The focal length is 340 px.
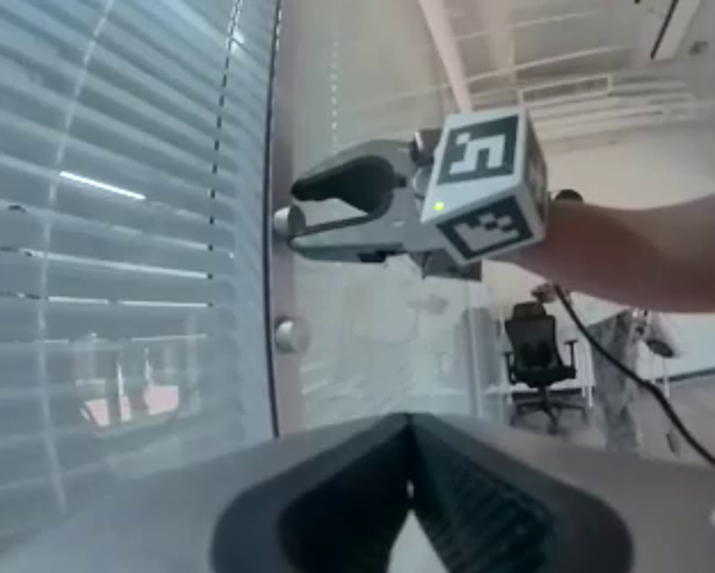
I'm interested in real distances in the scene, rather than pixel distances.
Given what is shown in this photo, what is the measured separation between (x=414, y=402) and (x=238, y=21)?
63.6cm

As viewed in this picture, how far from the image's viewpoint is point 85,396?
169 millimetres

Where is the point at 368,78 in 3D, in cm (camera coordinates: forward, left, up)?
(57.2, -1.6, 38.6)

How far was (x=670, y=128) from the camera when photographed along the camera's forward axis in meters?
2.308

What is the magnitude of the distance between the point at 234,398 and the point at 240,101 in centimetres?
25.6

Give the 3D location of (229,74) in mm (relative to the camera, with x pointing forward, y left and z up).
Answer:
(271, 120, 189)

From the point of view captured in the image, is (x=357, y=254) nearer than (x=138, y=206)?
No

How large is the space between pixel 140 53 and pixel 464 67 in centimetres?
324.0

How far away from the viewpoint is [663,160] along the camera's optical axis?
7.700 feet

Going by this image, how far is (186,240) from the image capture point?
23.8 cm

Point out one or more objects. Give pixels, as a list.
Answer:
- office chair [542,350]

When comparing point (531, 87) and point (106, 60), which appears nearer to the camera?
point (106, 60)

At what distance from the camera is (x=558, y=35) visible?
2.060 m

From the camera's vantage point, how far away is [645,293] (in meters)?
0.238

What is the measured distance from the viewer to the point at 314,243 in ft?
0.855

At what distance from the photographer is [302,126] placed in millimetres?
375

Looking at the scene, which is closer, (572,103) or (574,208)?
(574,208)

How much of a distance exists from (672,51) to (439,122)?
2.033 m
